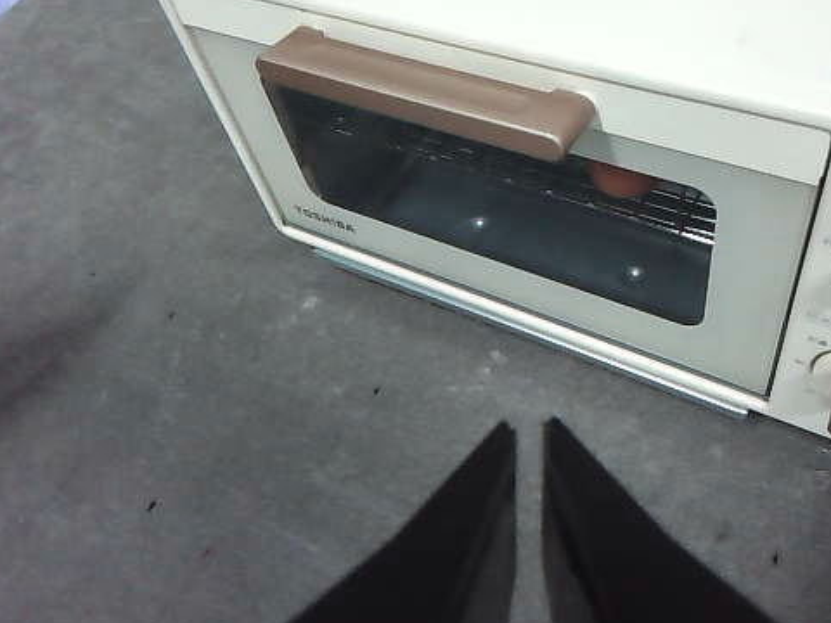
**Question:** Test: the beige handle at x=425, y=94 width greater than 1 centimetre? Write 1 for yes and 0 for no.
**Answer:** 1

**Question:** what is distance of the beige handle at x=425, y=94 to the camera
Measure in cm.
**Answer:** 28.2 centimetres.

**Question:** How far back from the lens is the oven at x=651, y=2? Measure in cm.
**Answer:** 28.2 centimetres.

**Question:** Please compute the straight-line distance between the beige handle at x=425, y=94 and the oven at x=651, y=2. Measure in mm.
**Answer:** 88 millimetres.

